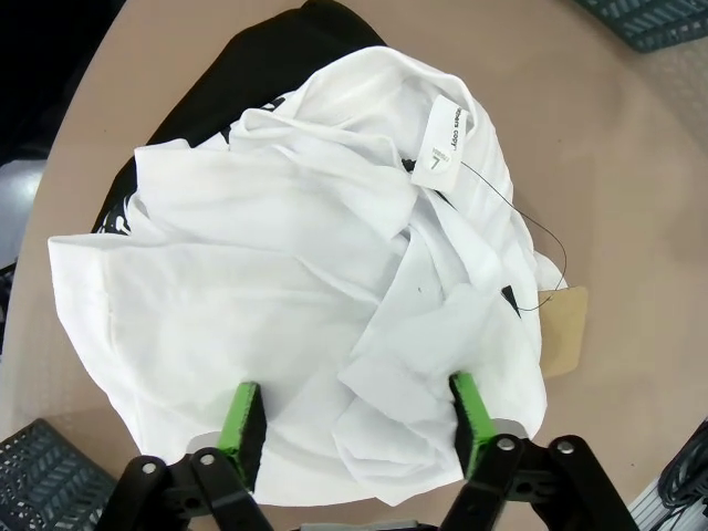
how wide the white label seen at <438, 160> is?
1.4 centimetres
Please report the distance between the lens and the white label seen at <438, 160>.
13.1 centimetres
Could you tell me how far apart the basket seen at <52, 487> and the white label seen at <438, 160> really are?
38.2 centimetres
